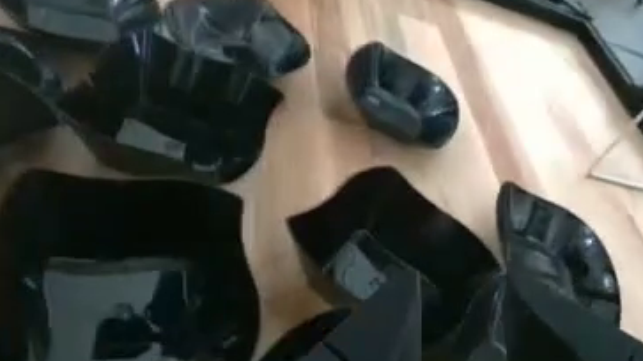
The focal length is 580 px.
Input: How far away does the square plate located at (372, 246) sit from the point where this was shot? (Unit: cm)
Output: Maybe 31.1 cm.
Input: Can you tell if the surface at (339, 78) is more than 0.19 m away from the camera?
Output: Yes
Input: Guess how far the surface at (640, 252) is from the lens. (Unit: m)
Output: Looks like 0.397 m.
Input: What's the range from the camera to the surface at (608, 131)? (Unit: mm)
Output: Estimated at 519 mm.
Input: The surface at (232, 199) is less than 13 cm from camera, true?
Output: No
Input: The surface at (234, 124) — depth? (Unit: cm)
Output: Estimated at 33.7 cm.
